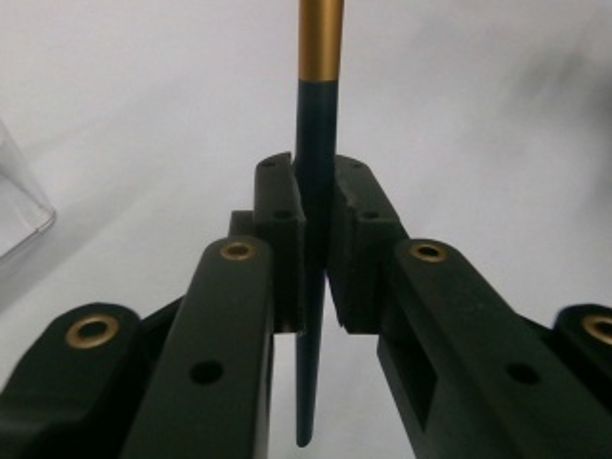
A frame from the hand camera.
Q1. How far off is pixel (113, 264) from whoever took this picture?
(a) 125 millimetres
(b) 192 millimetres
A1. b

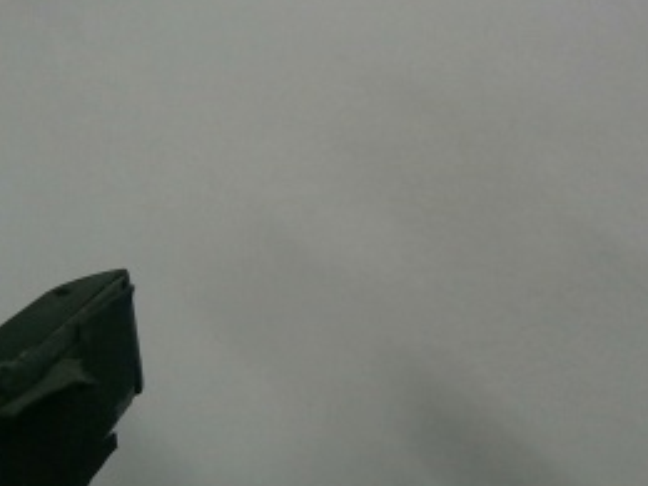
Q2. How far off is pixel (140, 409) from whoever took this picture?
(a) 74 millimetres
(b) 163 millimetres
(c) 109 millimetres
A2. b

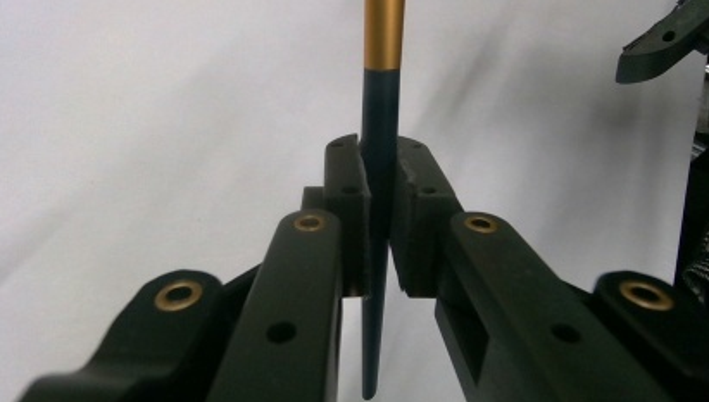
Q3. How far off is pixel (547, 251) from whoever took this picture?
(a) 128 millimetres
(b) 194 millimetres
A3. b

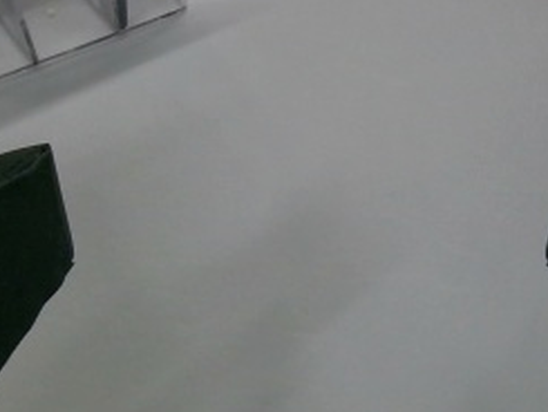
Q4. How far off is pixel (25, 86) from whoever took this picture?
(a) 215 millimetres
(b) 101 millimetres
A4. a

